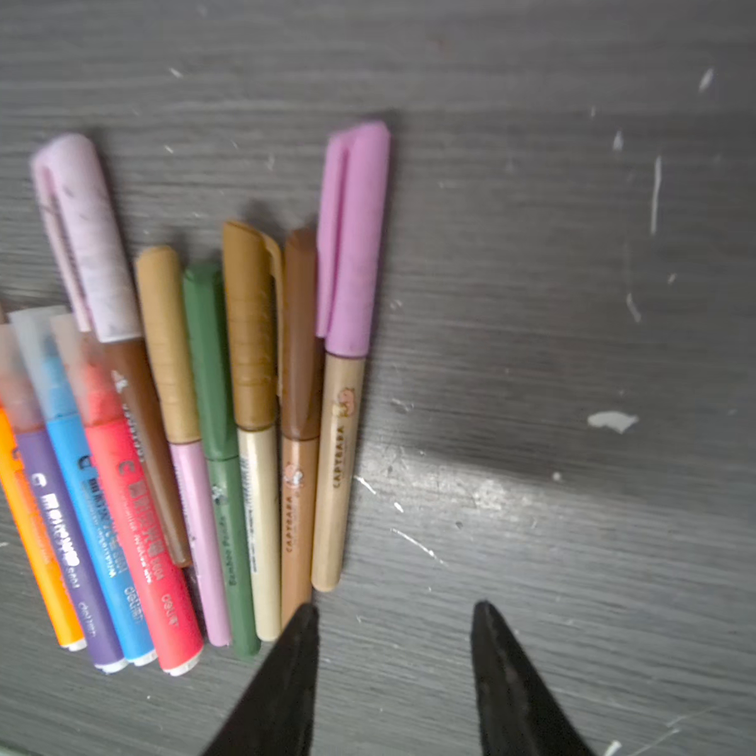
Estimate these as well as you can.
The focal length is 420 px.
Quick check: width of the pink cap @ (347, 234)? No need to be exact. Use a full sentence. A gripper closing on the pink cap @ (347, 234) needs an opening of about 2 centimeters.
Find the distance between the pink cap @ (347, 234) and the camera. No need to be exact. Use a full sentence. The distance between the camera and the pink cap @ (347, 234) comes out to 12 centimeters.
